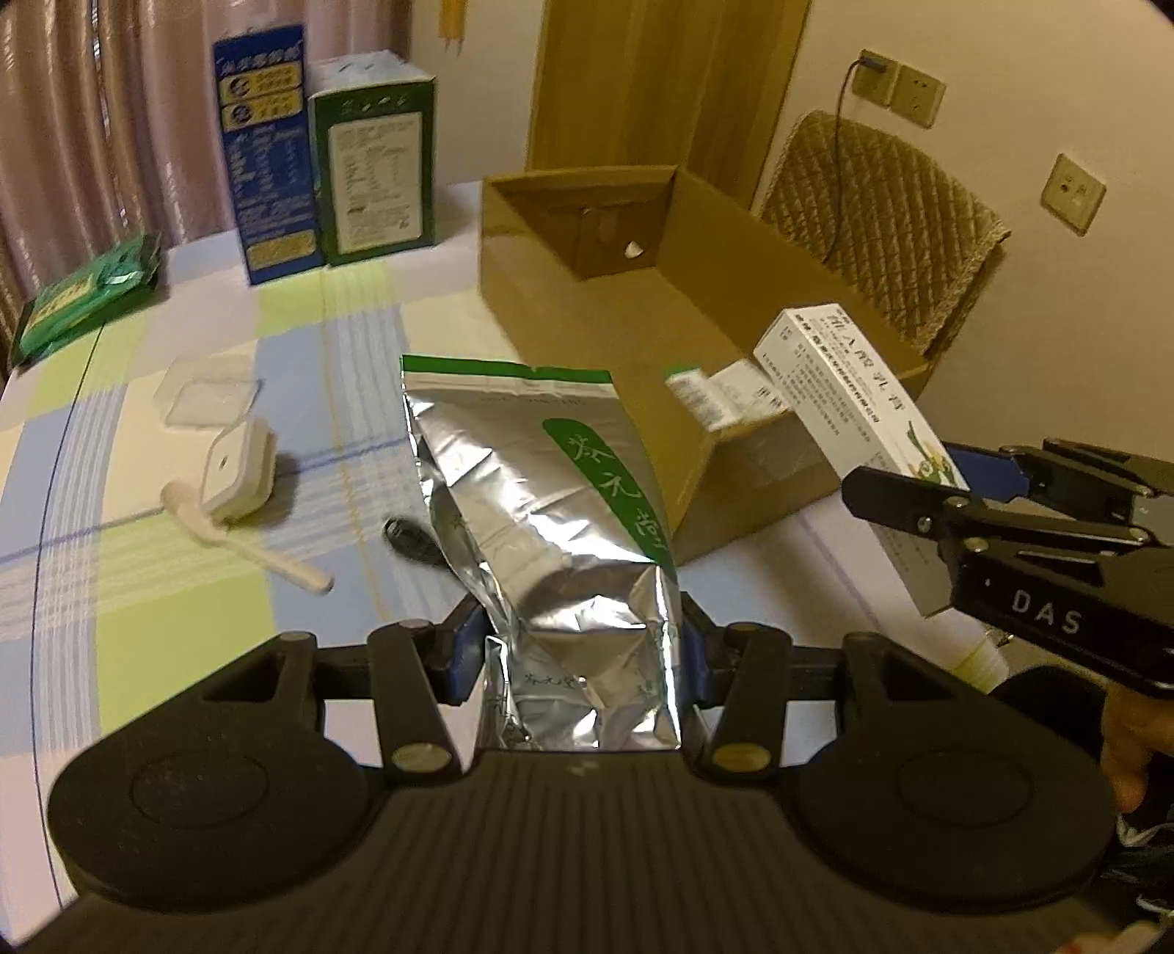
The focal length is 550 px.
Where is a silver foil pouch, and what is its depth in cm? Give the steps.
Pixel: (536, 472)
Edge pixels: (454, 571), (665, 524)
Size in pixels = sqrt((665 - 454)**2 + (571 - 524)**2) = 216 px
Actual size ~ 5.4 cm
Distance from the camera = focal length * actual size / size in pixels = 550 * 5.4 / 216 = 13.8 cm
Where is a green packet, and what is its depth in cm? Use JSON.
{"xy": [136, 273], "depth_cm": 42.7}
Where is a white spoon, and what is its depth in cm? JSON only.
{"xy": [181, 498], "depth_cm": 31.6}
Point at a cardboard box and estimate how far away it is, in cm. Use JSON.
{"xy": [637, 273], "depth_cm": 57.8}
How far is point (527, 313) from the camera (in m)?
0.41
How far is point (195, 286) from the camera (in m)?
0.49
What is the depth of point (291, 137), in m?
0.40
